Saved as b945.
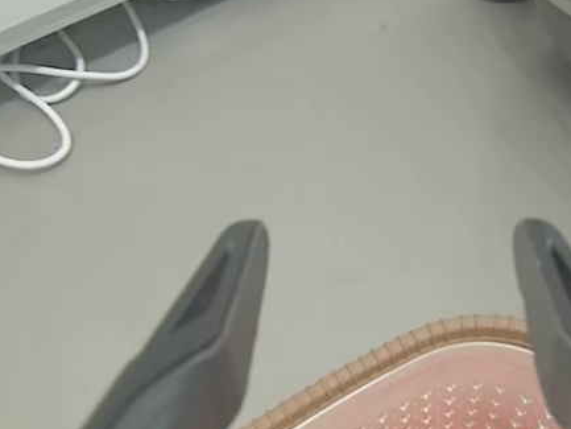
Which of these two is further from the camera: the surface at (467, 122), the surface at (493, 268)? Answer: the surface at (467, 122)
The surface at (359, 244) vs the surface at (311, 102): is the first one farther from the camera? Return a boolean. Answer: false
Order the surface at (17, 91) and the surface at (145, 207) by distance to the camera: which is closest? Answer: the surface at (145, 207)
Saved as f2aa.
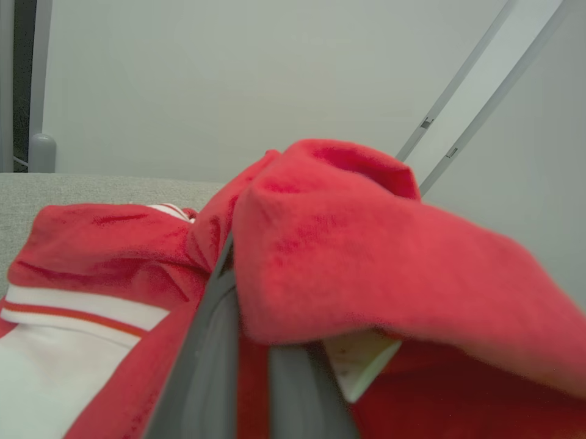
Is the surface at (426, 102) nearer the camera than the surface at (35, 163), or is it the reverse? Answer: the surface at (35, 163)
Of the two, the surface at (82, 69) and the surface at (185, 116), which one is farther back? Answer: the surface at (185, 116)
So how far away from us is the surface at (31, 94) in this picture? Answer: 39.7 centimeters
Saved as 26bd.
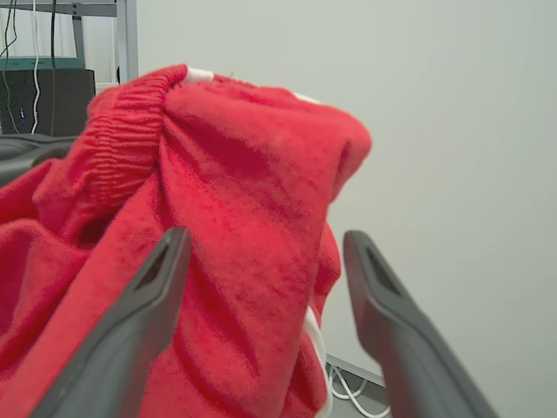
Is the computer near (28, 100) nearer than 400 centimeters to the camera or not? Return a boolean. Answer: true
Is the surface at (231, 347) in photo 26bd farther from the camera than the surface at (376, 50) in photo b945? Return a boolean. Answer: false
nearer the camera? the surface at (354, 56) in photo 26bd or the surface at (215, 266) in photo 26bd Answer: the surface at (215, 266) in photo 26bd
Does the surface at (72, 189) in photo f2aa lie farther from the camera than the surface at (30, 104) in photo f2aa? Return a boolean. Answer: false
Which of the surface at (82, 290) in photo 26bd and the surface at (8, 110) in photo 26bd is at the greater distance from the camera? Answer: the surface at (8, 110) in photo 26bd
